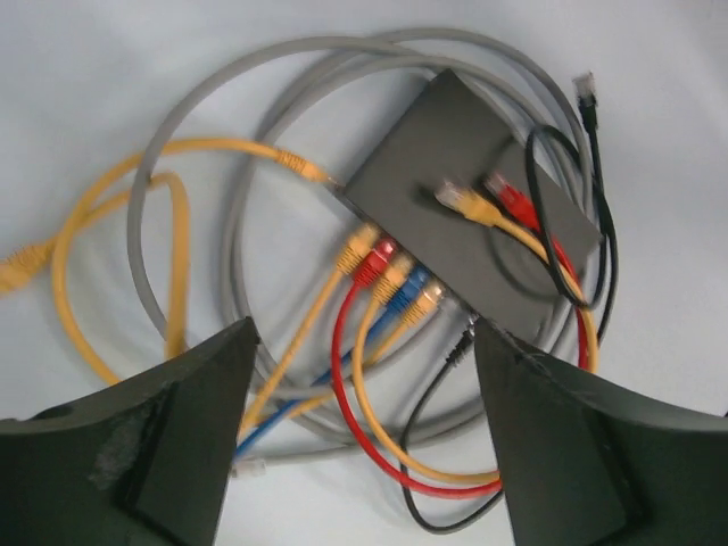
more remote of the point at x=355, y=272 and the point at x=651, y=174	the point at x=651, y=174
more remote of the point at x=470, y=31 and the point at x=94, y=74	the point at x=470, y=31
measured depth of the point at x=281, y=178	0.264 meters
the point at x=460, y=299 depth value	0.291 meters
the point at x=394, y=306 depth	0.278 meters
